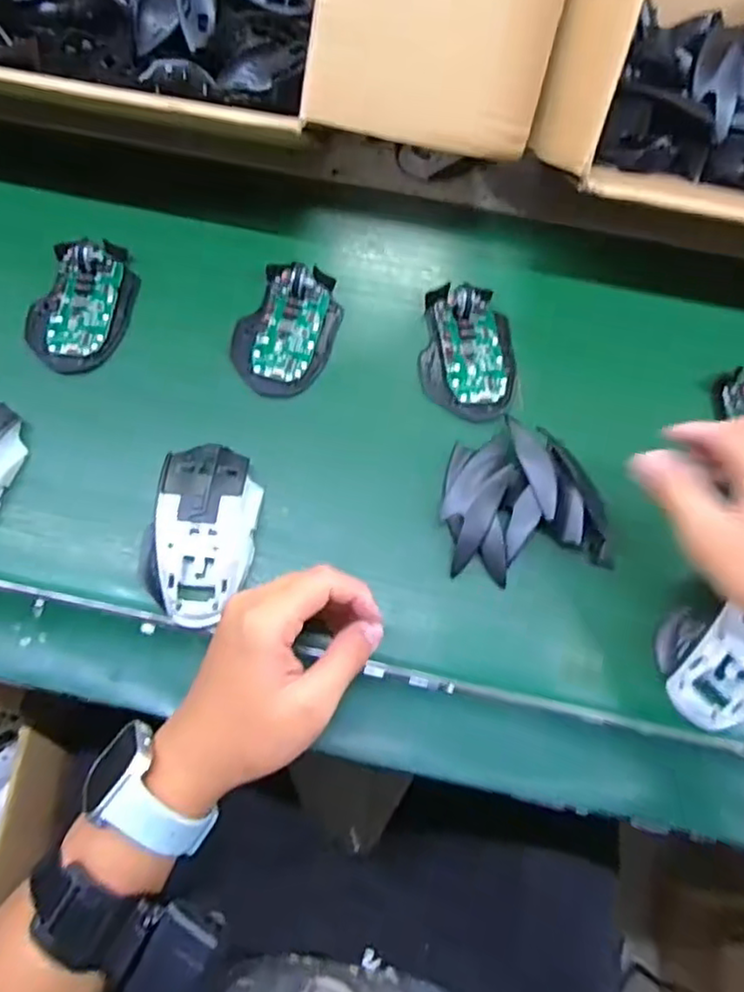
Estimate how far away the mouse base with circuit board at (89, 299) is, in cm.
50.7
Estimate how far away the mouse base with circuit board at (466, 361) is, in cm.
51.1
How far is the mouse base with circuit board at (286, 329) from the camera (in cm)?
50.8
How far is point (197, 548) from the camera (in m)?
0.407
